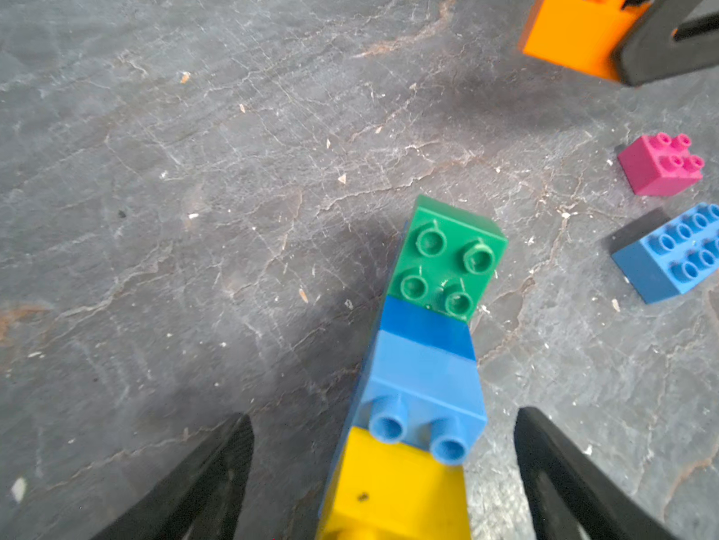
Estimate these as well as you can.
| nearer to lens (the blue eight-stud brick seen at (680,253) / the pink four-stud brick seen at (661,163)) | The blue eight-stud brick. |
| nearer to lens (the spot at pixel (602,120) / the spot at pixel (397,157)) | The spot at pixel (397,157). |
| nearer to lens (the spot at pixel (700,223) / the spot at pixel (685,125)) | The spot at pixel (700,223). |
